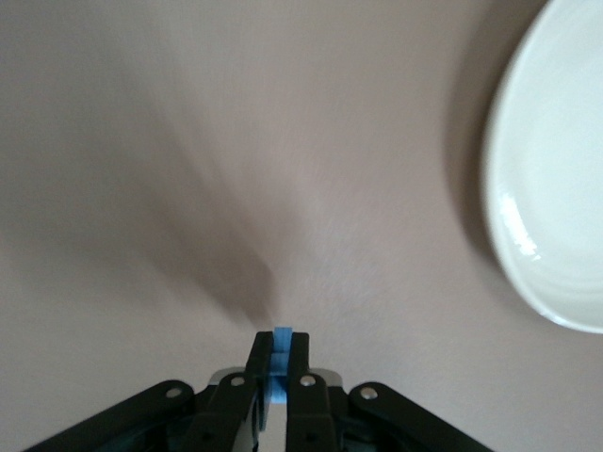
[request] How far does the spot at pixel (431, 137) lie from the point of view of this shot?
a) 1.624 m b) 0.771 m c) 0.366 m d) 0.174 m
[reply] d
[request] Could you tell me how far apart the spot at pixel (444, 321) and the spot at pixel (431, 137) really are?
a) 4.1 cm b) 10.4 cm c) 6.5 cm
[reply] b
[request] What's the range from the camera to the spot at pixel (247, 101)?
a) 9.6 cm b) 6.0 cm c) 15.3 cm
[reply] c
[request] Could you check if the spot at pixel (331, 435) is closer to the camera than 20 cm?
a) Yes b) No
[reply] a
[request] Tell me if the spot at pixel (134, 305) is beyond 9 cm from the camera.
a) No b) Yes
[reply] b
